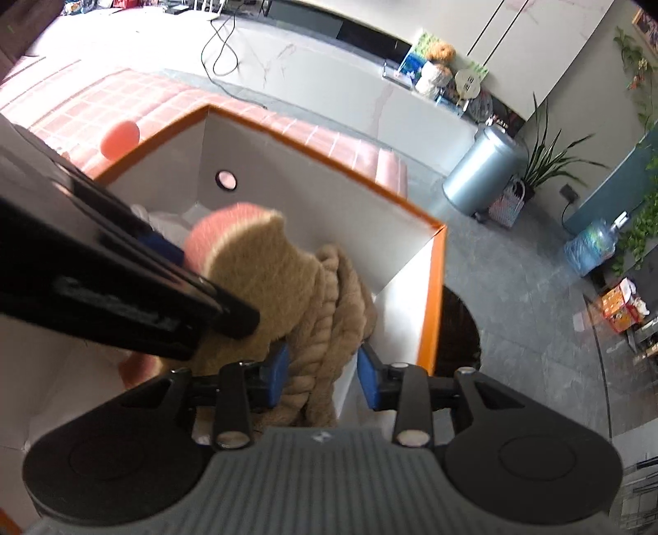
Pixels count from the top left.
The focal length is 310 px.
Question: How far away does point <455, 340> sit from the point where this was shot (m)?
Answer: 0.587 meters from the camera.

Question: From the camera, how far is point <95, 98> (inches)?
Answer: About 13.0 inches.

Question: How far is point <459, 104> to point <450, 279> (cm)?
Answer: About 87.9 centimeters.

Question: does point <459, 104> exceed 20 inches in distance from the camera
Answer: Yes

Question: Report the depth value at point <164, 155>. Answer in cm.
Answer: Roughly 18.7 centimeters.

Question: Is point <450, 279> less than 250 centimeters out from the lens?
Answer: Yes

